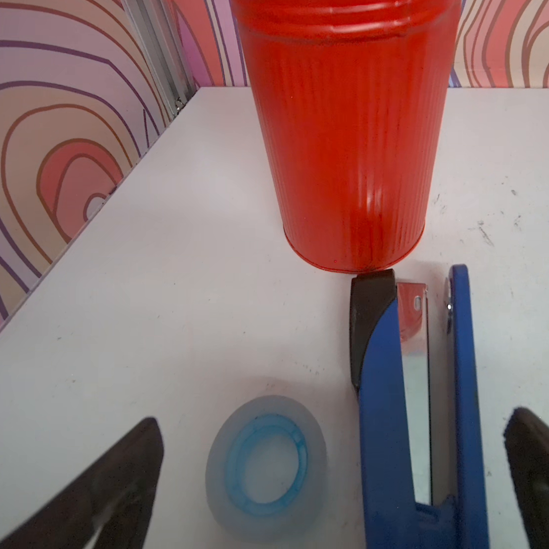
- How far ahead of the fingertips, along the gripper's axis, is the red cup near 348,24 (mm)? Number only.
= 77
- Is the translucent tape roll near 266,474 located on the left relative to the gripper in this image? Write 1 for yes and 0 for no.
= 1
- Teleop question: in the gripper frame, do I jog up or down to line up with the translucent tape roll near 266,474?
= down
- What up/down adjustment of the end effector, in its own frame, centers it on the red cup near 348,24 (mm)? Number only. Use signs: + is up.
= 101
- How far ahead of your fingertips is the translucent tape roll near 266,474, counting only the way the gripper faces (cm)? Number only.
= 2.7
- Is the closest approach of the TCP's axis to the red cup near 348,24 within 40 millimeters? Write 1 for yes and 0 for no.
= 0
